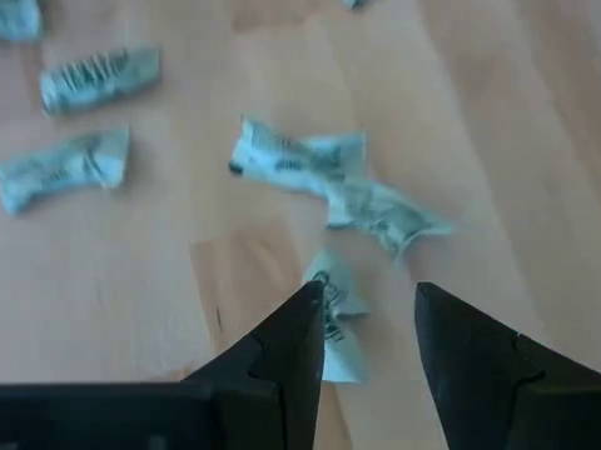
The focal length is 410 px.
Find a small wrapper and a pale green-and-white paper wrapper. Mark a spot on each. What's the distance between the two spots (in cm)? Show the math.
Small wrapper: pixel (84, 161), depth ≈ 17.0 cm
Pale green-and-white paper wrapper: pixel (328, 270), depth ≈ 16.8 cm
Gap in the image plane ≈ 11.3 cm
Depth gap = 17.0 - 16.8 = 0.2 cm
Total distance = √(gap in the image plane² + depth gap²) = √(11.3² + 0.2²) = 11.3 cm
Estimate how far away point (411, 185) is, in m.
0.179
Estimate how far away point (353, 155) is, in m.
0.175
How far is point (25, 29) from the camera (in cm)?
18.6
